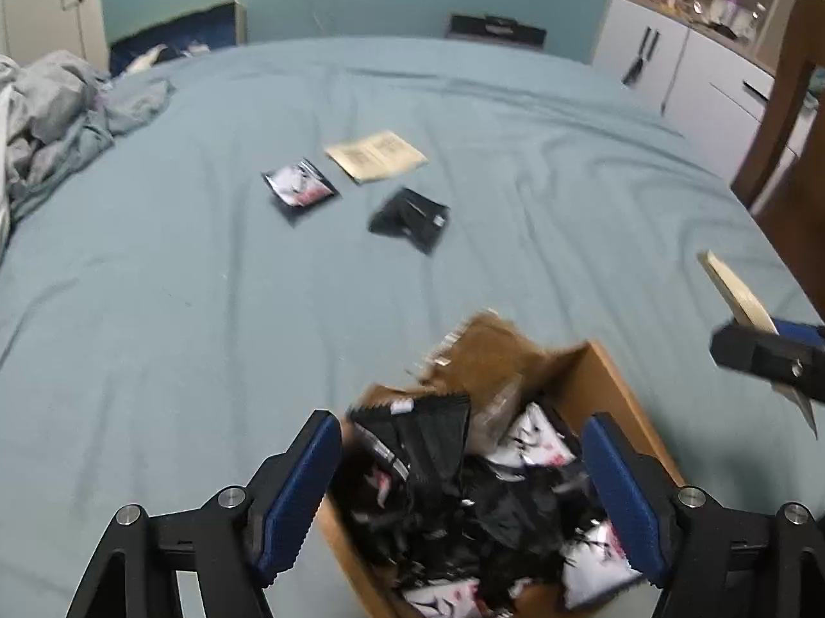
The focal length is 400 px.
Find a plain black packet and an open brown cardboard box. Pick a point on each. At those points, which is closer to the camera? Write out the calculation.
Plain black packet: pixel (411, 220), depth ~ 34.9 cm
Open brown cardboard box: pixel (602, 387), depth ~ 22.4 cm
Depths: 22.4 < 34.9
Answer: open brown cardboard box
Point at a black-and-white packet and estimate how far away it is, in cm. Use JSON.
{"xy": [301, 185], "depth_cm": 34.0}
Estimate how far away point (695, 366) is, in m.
0.33
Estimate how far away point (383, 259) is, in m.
0.34
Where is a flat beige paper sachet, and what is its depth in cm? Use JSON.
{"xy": [375, 156], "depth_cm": 42.4}
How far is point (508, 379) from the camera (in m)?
0.20
